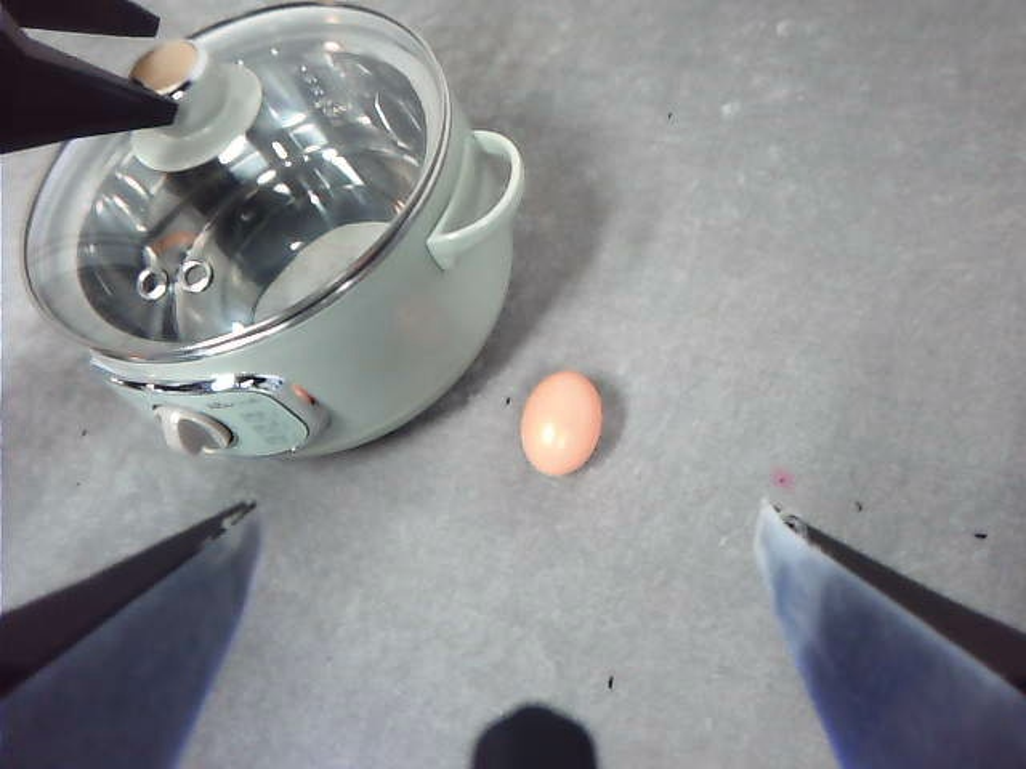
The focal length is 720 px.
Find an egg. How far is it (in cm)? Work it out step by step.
Position in the image: (560, 422)
Opposite edges: (561, 372), (561, 475)
Apparent size = 475 - 372 = 103 px
Physical size ≈ 5.5 cm
Distance from the camera = focal length · physical size / apparent size = 720 · 5.5 / 103 = 38.4 cm
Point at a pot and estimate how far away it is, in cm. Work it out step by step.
Position in the image: (375, 346)
Opposite edges: (114, 388), (447, 84)
Apparent size = √((447 - 114)² + (388 - 84)²) = 451 px
Physical size ≈ 22.5 cm
Distance from the camera = focal length · physical size / apparent size = 720 · 22.5 / 451 = 35.9 cm
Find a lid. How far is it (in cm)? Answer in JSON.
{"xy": [241, 175], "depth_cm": 45.3}
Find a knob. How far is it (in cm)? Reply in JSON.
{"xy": [193, 100], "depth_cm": 33.2}
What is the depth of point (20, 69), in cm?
26.0
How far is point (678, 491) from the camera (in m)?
0.38
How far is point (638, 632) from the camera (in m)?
0.35
